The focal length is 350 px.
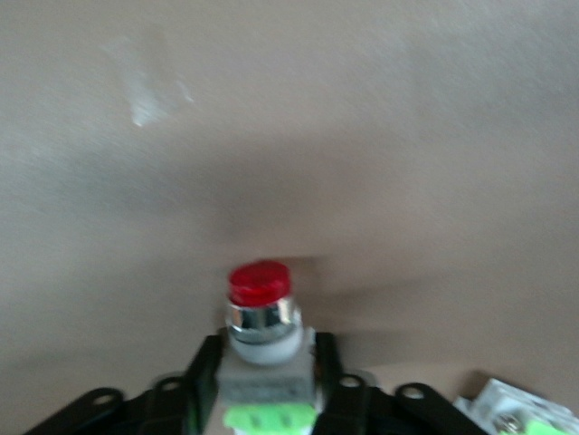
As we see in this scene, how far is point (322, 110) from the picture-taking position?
12.7 centimetres

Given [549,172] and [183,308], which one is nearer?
[549,172]

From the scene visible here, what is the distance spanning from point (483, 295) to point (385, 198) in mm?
59

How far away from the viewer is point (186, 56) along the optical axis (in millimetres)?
125

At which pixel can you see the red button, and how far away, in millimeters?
[261, 283], 127 millimeters

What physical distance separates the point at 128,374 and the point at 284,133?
13.5 centimetres

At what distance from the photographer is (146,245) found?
14.6 centimetres

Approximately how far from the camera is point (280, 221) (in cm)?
14.0

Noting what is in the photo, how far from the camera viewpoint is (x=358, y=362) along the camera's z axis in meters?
0.156

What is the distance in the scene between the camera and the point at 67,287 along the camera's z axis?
0.508ft

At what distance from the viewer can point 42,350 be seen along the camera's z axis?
0.543 feet

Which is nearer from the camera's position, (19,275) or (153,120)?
(153,120)

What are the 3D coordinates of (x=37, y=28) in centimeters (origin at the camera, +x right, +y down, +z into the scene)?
(-9.1, -6.9, 12.5)

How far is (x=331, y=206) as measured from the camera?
0.137m

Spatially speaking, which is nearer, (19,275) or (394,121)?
(394,121)

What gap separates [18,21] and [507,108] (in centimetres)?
17.7

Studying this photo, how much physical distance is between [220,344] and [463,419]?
0.318ft

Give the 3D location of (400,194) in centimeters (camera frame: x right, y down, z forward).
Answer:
(4.1, -1.0, 13.4)
